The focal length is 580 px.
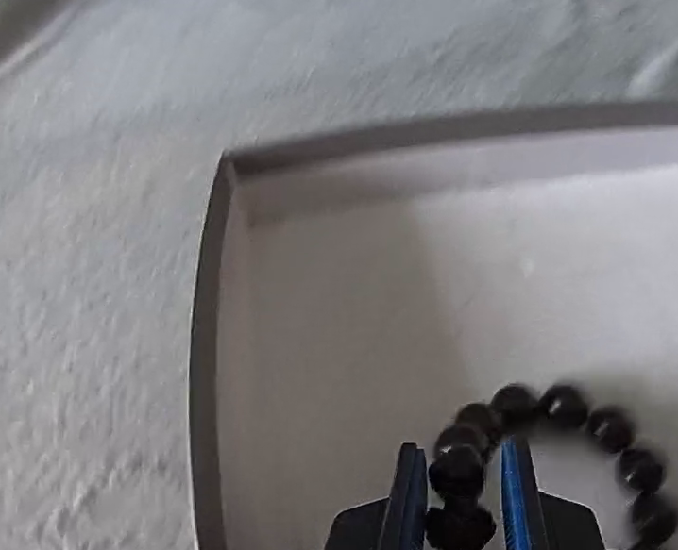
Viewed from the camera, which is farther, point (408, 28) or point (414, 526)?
point (408, 28)

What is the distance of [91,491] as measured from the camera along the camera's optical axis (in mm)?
164

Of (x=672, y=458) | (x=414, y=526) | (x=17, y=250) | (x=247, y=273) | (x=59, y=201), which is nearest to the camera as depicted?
(x=414, y=526)

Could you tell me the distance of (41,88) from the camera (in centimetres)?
36.7

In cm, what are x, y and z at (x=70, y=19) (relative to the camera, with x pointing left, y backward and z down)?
(26.0, -46.2, -23.4)

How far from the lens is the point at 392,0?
396mm

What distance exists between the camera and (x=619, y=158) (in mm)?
228

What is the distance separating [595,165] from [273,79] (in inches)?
7.38

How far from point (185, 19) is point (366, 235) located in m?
0.297

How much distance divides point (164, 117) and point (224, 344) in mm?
189

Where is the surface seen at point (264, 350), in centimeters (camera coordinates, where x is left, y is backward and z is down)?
(2.5, -19.1, 2.4)

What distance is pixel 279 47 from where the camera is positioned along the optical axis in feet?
1.162

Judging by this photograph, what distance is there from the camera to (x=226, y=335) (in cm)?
17.3

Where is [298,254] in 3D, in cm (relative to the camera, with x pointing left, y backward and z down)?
(1.5, -22.0, -0.8)

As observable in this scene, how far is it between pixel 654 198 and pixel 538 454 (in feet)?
0.442

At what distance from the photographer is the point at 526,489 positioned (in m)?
0.091

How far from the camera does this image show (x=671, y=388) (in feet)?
0.528

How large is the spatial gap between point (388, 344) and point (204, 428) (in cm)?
7.2

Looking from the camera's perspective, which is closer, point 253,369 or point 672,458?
point 672,458

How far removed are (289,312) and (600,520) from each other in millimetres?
121

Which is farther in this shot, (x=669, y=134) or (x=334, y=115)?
(x=334, y=115)

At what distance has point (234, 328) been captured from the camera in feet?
0.594

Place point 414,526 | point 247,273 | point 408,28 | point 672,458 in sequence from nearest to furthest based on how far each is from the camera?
point 414,526 → point 672,458 → point 247,273 → point 408,28
